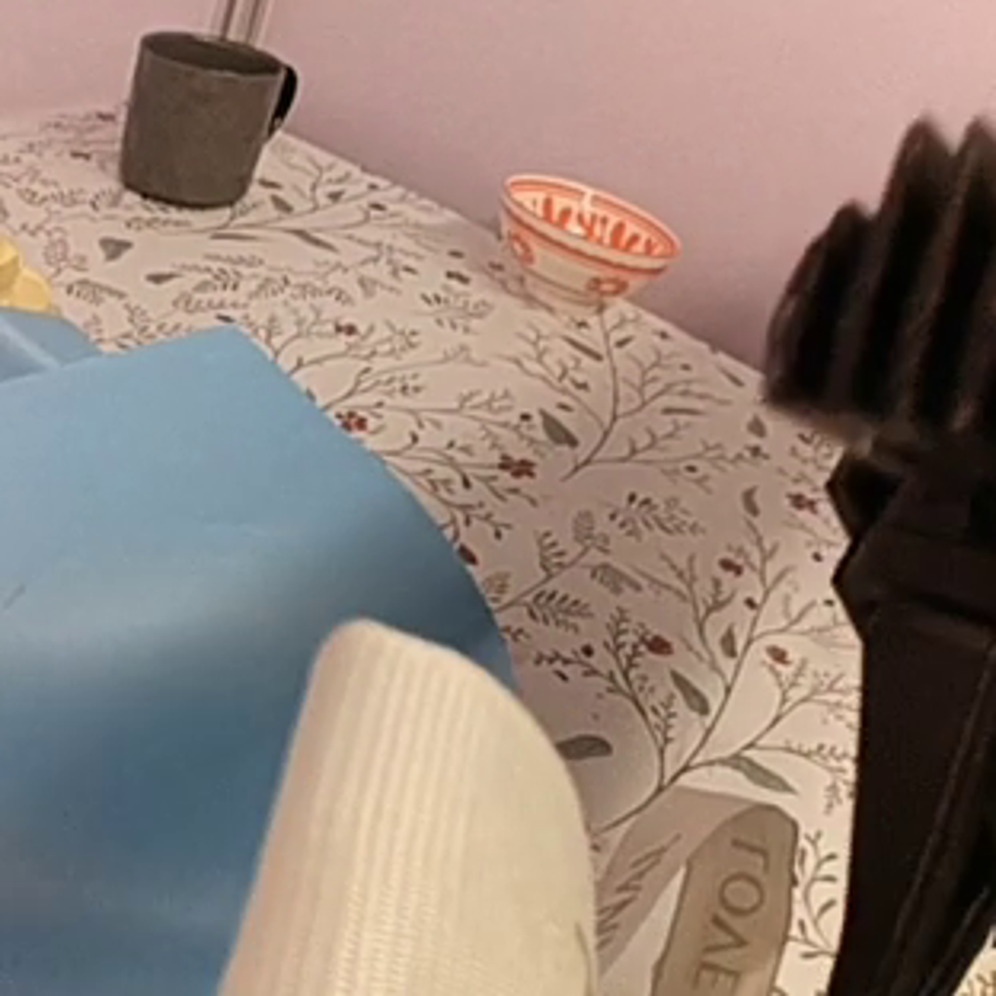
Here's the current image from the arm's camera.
Find the red-and-white patterned bowl at <585, 250> in the image. Is the dark cup at <212, 100> to the right or left of it?
left
Based on the image, is the red-and-white patterned bowl at <585, 250> less than 4 cm across?
no
To get to the dark cup at <212, 100>, what vertical direction in the photo does the red-and-white patterned bowl at <585, 250> need to move in?
up
